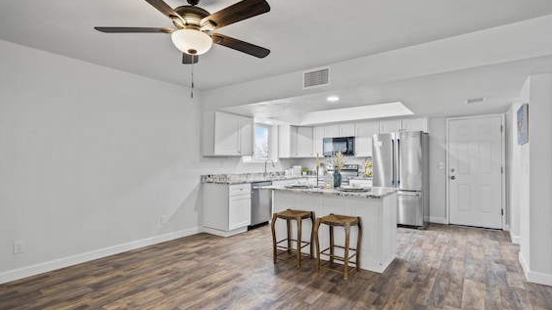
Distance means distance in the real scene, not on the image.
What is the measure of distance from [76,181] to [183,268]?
169cm

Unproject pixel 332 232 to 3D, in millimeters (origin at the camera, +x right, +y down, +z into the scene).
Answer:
(659, 903, 3376)

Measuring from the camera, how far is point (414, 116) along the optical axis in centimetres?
570

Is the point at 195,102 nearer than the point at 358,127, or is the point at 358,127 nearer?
the point at 195,102

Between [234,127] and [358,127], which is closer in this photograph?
[234,127]

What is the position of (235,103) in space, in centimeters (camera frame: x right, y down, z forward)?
(-62, -80, 461)

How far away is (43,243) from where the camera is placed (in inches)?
132

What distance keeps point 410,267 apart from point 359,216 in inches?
33.1

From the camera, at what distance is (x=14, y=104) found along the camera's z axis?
320 cm

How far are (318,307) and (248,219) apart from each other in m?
2.77

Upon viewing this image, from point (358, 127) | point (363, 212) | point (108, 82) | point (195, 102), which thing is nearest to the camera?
point (363, 212)

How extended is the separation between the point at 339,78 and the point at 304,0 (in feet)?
4.60

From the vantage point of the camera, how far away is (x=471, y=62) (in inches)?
107

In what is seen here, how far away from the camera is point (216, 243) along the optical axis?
4375mm

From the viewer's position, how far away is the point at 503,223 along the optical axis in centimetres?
496

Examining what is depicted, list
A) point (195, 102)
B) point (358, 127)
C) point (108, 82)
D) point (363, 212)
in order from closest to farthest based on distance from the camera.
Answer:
point (363, 212), point (108, 82), point (195, 102), point (358, 127)

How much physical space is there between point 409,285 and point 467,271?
2.87ft

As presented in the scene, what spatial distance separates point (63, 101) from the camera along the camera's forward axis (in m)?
3.55

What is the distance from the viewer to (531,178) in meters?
2.86

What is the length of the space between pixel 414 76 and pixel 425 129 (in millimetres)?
3057

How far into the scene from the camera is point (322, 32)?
9.10ft

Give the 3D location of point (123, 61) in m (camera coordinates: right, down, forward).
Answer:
(-1.84, -1.14, 3.68)
